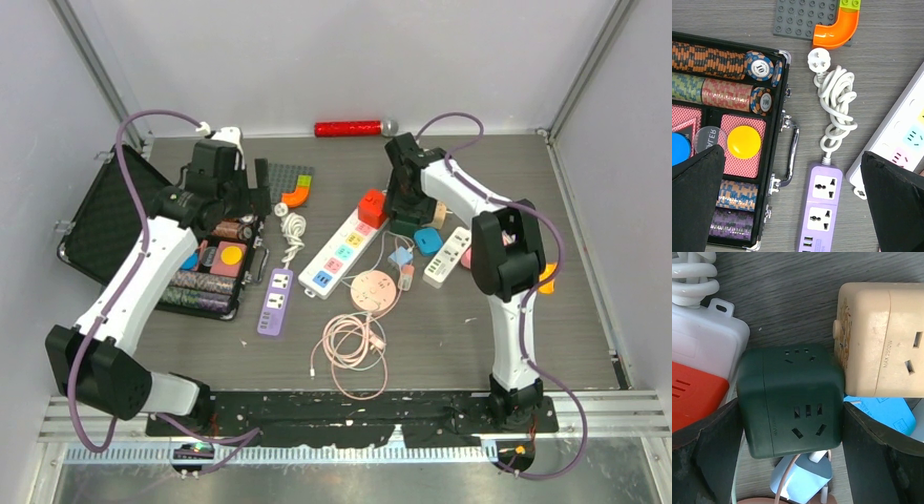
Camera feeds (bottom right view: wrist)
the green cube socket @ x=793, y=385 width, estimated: 2 inches
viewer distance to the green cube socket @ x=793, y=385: 5 inches
